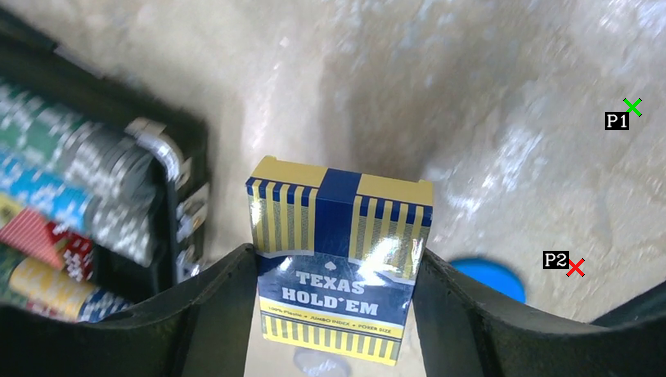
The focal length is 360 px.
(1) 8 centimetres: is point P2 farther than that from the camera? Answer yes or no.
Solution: Yes
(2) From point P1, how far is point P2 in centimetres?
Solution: 8.1 centimetres
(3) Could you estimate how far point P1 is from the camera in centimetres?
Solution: 12.3 centimetres
